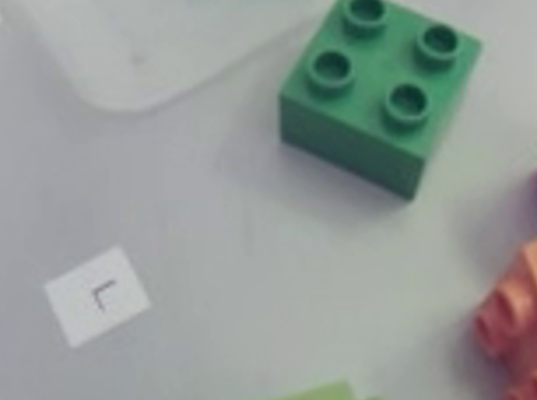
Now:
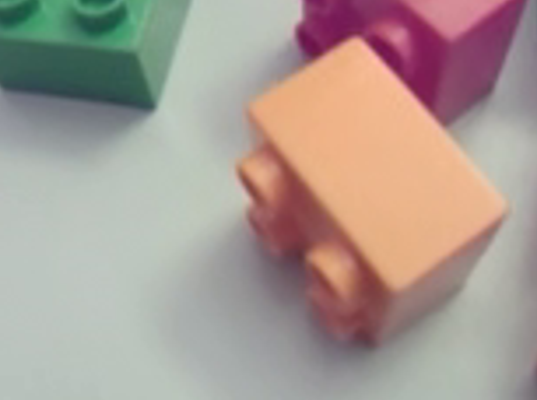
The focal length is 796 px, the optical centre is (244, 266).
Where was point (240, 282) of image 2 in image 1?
[446, 362]
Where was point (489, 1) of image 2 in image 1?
out of view
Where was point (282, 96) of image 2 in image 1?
out of view
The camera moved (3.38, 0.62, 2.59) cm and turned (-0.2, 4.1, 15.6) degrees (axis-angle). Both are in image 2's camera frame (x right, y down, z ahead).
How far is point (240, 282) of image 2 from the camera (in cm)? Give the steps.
Match in image 1: (446, 362)
Lens distortion: too large to triangulate
Estimated depth ≈ 12.7 cm
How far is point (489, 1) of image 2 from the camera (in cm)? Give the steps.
Match in image 1: out of view, so can't triangulate
Estimated depth ≈ 10.4 cm
